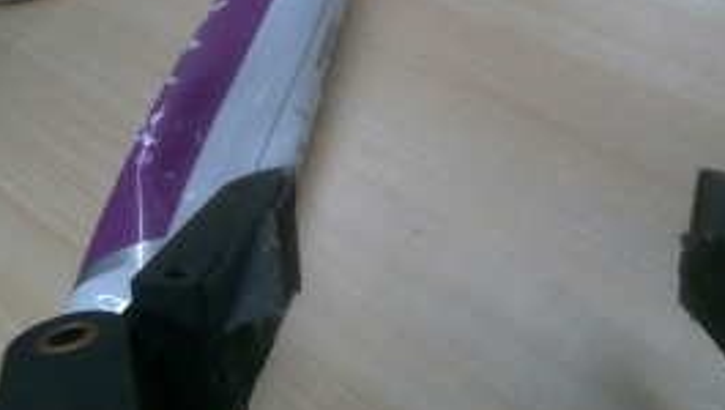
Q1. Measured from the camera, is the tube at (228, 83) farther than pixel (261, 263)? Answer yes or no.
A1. Yes

